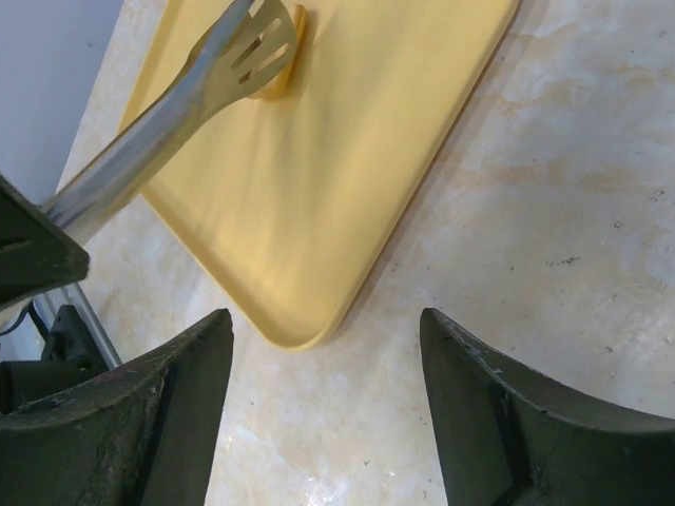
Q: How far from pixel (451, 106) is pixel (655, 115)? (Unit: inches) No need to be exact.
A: A straight line from pixel (655, 115) to pixel (451, 106) would be 3 inches long.
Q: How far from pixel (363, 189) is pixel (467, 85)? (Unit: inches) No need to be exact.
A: A straight line from pixel (467, 85) to pixel (363, 189) would be 3 inches long.
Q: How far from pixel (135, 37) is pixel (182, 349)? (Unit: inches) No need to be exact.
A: A straight line from pixel (182, 349) to pixel (135, 37) would be 18 inches long.
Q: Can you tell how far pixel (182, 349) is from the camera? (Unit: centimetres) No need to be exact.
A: The distance from the camera to pixel (182, 349) is 10 centimetres.
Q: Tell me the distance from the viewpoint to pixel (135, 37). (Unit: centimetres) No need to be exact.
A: The distance from the camera to pixel (135, 37) is 45 centimetres.
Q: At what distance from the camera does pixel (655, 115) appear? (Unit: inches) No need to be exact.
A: Pixel (655, 115) lies at roughly 6 inches from the camera.
